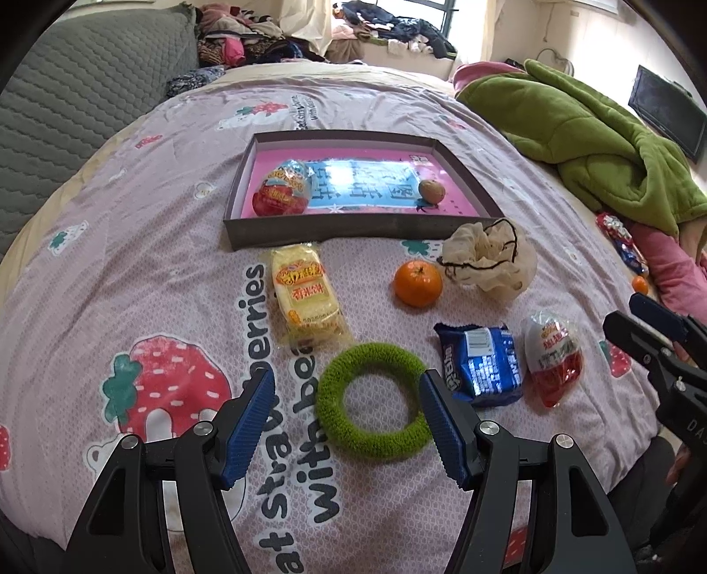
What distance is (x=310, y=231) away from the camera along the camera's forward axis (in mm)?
242

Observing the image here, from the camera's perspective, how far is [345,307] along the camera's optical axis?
8.15 inches

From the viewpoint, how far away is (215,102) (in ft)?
1.664

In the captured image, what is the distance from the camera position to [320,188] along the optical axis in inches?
11.93

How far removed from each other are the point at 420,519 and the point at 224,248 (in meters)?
0.268

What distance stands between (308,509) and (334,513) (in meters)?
0.015

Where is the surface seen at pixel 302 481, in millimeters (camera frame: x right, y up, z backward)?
(-28, -109, -138)

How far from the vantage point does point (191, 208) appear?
10.30 inches

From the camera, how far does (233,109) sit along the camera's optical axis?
468 millimetres

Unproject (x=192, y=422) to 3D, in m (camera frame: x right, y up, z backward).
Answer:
(-0.101, -0.077, -0.143)

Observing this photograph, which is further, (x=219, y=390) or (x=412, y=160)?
(x=412, y=160)

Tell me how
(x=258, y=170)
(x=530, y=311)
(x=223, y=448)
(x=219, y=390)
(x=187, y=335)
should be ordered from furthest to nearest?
(x=258, y=170) > (x=530, y=311) > (x=187, y=335) > (x=219, y=390) > (x=223, y=448)

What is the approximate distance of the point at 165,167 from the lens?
31.8 cm

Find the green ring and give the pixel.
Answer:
(374, 402)

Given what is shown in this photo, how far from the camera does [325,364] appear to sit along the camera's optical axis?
0.564ft

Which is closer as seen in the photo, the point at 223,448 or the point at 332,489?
the point at 223,448

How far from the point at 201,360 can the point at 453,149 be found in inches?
20.82

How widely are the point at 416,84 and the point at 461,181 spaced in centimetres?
95.6
